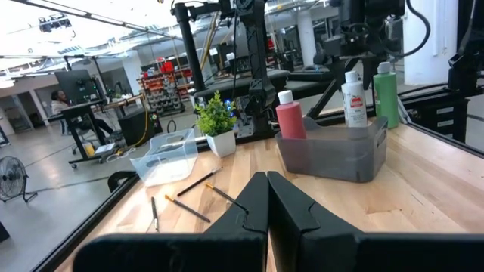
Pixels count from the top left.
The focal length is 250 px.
Straight-line distance, gripper fingertips to the red bottle seen at column 290, row 112?
Answer:
Around 16.0 inches.
How far does the grey bin seen at column 340, row 153 sit to either side of the jaws?
Answer:
Right: 6.4 inches.
fingertips to the white bottle seen at column 352, row 88 under 8.7 inches? Write 1 for yes and 0 for no.
Answer:
0
fingertips to the grey bin seen at column 340, row 153, forward component along the gripper's axis only?
Answer:
Around 12.1 inches.
